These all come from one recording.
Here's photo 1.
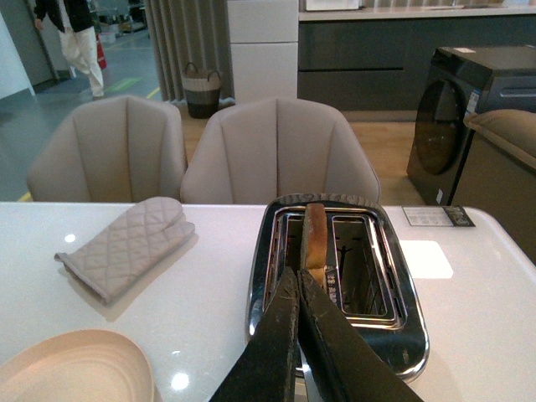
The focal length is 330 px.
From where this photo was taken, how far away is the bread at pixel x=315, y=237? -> 31.7 cm
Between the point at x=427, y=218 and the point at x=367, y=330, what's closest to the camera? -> the point at x=367, y=330
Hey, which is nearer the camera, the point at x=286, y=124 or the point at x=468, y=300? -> the point at x=468, y=300
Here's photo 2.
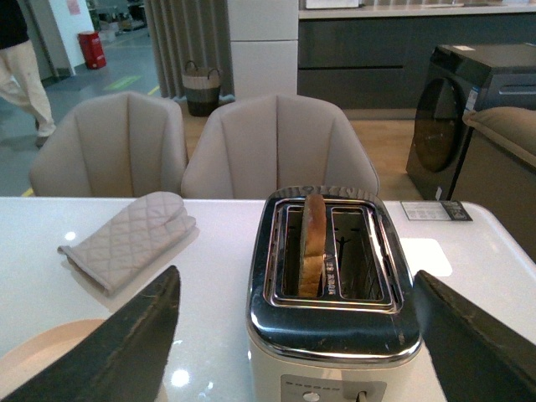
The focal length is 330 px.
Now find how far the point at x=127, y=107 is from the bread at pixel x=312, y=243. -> 85.4 cm
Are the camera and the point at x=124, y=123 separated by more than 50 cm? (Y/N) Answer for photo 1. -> Y
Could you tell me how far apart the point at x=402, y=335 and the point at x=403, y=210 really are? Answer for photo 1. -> 52.8 cm
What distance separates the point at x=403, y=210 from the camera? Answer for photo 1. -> 74.5 cm
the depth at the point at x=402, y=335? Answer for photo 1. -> 26.3 cm
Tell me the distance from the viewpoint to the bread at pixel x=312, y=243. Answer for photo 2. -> 31.4 cm
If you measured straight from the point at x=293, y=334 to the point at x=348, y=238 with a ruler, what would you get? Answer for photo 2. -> 20.1 cm
